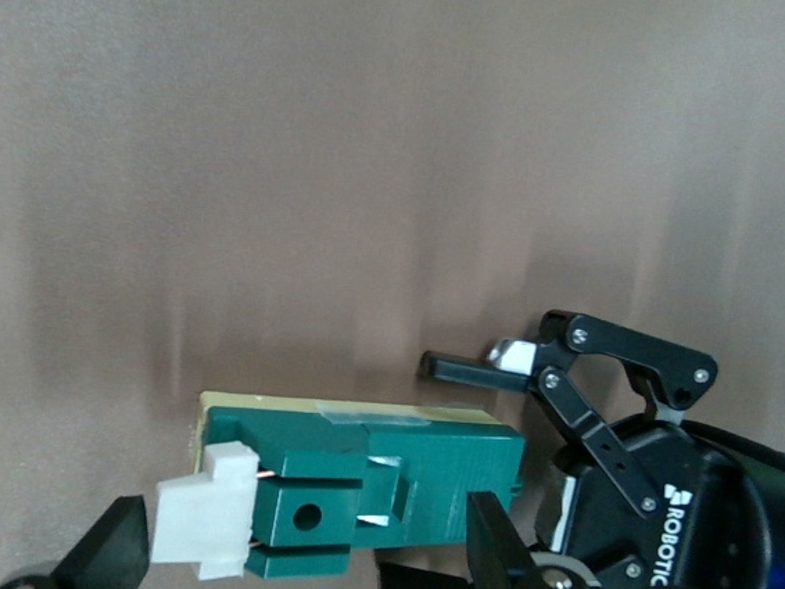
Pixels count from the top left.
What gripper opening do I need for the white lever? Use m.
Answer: 0.026 m.
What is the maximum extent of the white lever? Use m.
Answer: 0.038 m.
